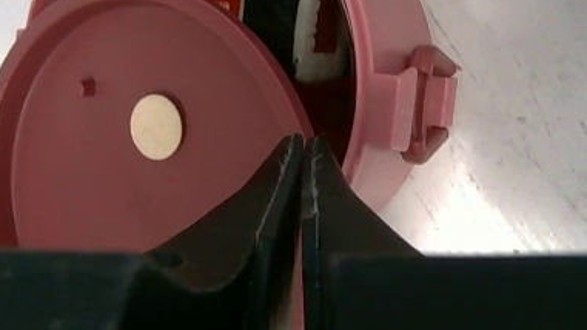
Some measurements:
[request] Dragging the lid located at (137, 105) to the right in the image: toward the centre or away from the centre?
A. away from the centre
B. toward the centre
[reply] B
[request] If this photo were rotated 180 degrees, would the lid located at (137, 105) end up right of centre?
A. no
B. yes
[reply] B
